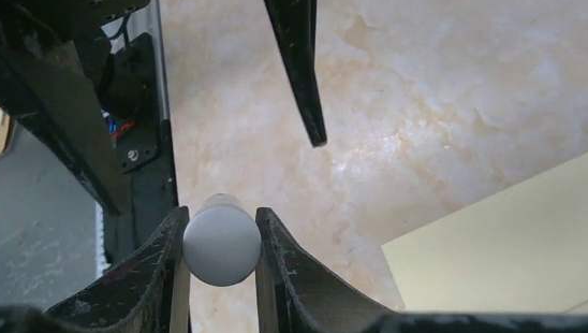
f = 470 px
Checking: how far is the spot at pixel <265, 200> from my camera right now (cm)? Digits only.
44.7
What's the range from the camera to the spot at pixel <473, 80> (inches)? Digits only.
15.0
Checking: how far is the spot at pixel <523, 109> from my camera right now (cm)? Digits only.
35.7
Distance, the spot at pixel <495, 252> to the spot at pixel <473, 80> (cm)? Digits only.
13.5
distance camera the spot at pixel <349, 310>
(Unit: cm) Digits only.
7.4
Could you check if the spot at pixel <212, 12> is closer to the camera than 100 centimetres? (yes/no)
yes
